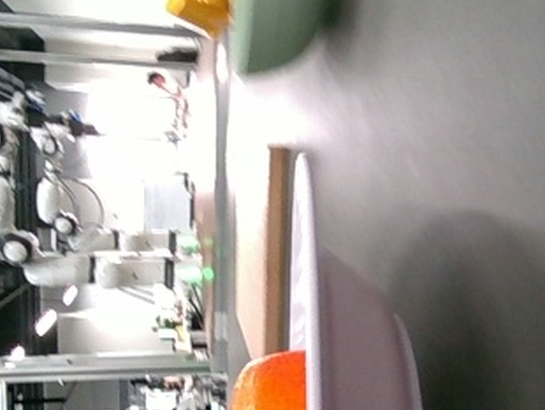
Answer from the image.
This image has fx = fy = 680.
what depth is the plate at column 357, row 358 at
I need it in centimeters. approximately 17.9 centimetres
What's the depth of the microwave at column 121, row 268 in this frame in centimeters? not in frame
